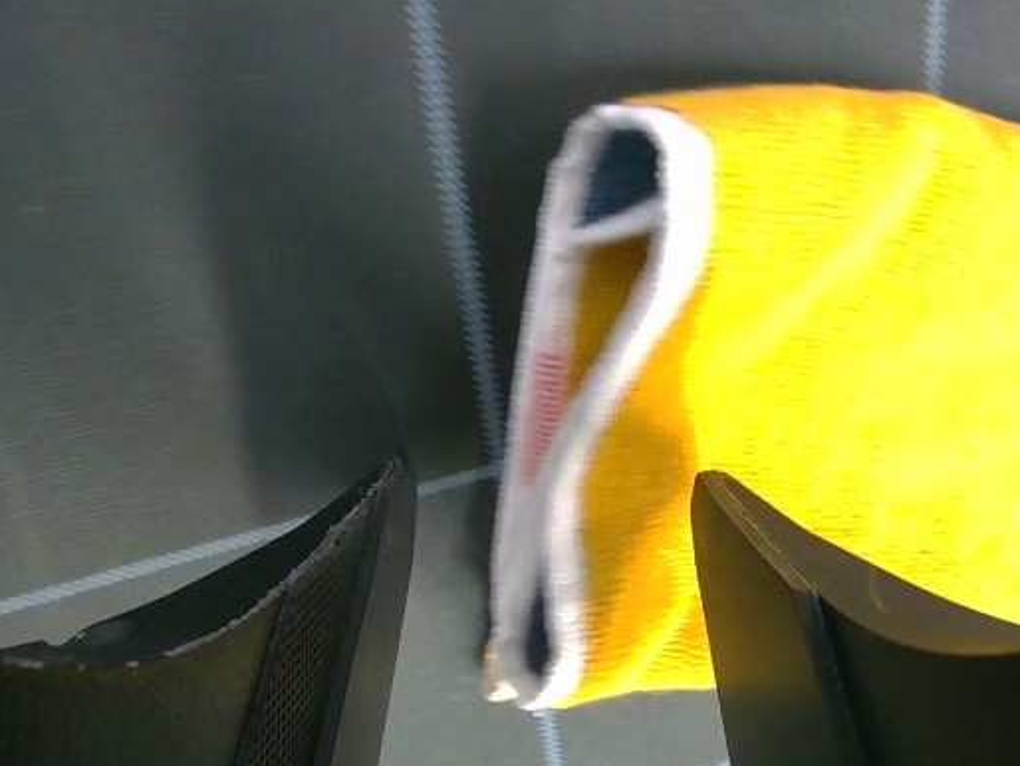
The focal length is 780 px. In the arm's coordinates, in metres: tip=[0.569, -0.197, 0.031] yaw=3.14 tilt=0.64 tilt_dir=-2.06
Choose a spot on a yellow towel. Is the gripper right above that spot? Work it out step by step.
Yellow towel: pixel (905, 310)
Going straight down, the gripper lands at: (551, 474)
Offset right in the image ≈ 0.073 m
Offset up in the image ≈ 0.028 m
Image right, in the arm's axes = (cos(yaw), sin(yaw)) = (cos(3.14), sin(3.14)) = (-1.000, 0.002)
Image up, in the arm's axes = (-sin(yaw), cos(yaw)) = (-0.002, -1.000)
Move = offset right × image right + offset up × image up = 0.073 × (-1.000, 0.002) + 0.028 × (-0.002, -1.000) = (-0.073, -0.028) m
New position = tip + move = (0.569, -0.197) + (-0.073, -0.028) = (0.496, -0.225) m
Distance to move = √((-0.073)² + (-0.028)²) = 0.078 m
Lined up (within 0.02 m)? 0.078 ≥ 0.02, so no
